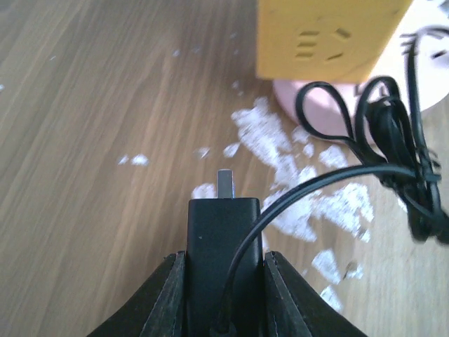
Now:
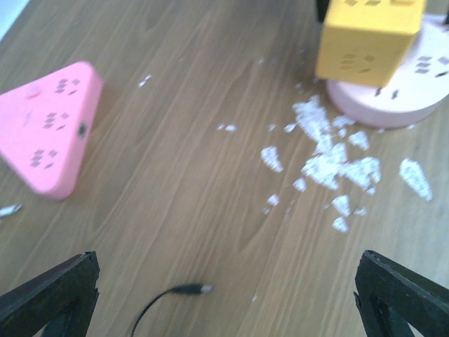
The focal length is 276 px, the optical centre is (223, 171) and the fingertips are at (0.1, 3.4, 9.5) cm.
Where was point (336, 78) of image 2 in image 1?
[288, 76]
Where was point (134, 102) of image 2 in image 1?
out of view
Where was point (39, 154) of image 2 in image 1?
out of view
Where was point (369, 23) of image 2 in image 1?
out of view
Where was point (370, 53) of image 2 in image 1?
[343, 25]
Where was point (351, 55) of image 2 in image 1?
[312, 33]
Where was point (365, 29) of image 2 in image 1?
out of view
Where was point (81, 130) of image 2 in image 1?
out of view
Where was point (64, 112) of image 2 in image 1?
out of view
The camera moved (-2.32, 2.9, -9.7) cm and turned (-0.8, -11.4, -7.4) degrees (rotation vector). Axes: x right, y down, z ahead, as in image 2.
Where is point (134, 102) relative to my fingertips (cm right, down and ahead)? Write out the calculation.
In image 1: out of view, so can't triangulate
Depth ≈ 31.2 cm
Right of the camera = (x - centre x) × depth / focal length = (134 - 223) × 31.2 / 276 = -10.1 cm
Down from the camera = (y - centre y) × depth / focal length = (102 - 171) × 31.2 / 276 = -7.8 cm
From the fingertips = (right, down, depth) - fingertips = (-10.1, -7.8, 31.2) - (0.1, 3.4, 9.5) = (-10.2, -11.2, 21.7) cm
If I closed now, would that point be between the fingertips? no
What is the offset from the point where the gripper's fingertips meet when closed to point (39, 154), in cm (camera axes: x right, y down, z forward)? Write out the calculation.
In image 1: out of view, so can't triangulate
Depth ≈ 27.1 cm
Right of the camera ≈ -18.3 cm
Down from the camera ≈ -1.7 cm
From the fingertips = (right, down, depth) - fingertips = (-18.3, -1.7, 27.1) - (0.1, 3.4, 9.5) = (-18.4, -5.1, 17.6) cm
If I closed now, would that point be between the fingertips? no
